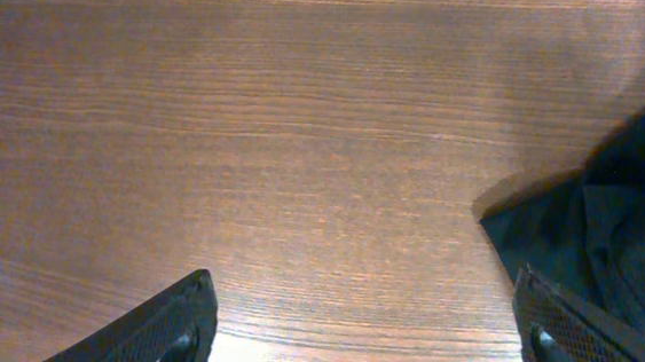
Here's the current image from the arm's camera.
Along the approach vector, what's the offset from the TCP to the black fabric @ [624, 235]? 5.6 inches
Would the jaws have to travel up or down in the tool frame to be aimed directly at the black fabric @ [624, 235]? Down
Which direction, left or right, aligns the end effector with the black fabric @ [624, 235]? Right
